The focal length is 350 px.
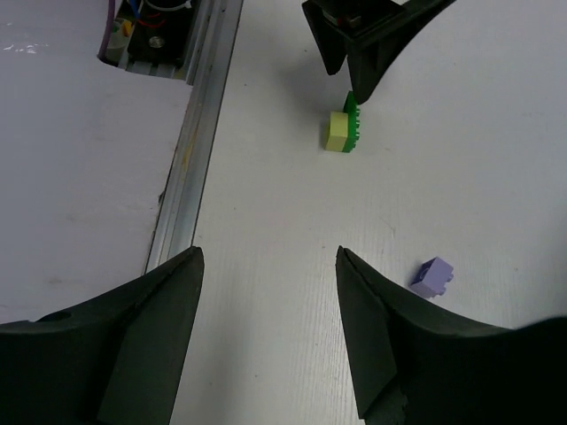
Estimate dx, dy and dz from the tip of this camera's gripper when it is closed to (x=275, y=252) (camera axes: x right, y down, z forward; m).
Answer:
(-0.003, 0.019, 0.208)

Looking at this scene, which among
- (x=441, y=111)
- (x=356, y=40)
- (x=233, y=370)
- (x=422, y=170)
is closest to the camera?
(x=356, y=40)

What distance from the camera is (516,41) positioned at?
480mm

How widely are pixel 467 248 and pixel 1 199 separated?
49.4 cm

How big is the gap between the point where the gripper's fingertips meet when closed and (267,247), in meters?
0.211

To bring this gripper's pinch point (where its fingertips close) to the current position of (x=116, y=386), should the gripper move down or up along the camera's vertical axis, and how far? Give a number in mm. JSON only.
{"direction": "down", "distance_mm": 20}

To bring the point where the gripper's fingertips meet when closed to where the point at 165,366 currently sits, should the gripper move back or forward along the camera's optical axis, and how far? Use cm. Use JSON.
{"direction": "back", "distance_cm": 4.5}

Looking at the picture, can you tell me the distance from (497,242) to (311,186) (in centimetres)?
21.1

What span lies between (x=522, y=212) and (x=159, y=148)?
41.5cm

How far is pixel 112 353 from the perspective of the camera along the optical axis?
7.2cm

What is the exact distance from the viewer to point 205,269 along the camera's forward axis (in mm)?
348

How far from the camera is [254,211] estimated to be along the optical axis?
37.3 cm

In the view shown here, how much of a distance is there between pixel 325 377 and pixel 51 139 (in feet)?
1.268

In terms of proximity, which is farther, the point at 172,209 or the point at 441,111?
the point at 441,111

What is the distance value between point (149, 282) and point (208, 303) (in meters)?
0.245

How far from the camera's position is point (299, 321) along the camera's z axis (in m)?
0.335

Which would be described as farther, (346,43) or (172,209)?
(172,209)

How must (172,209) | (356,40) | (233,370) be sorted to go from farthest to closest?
(172,209), (233,370), (356,40)

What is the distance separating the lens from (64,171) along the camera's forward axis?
37.2 cm

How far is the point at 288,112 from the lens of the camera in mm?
419

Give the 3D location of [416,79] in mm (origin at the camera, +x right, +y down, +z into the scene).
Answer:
(173, -180, 447)

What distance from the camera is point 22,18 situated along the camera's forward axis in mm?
446

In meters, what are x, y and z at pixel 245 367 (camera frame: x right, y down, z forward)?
(-0.035, 0.138, 0.318)

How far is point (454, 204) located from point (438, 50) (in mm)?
226

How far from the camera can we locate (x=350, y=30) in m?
0.286

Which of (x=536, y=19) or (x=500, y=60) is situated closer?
(x=500, y=60)

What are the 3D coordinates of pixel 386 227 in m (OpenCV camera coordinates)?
(0.111, 0.010, 0.374)
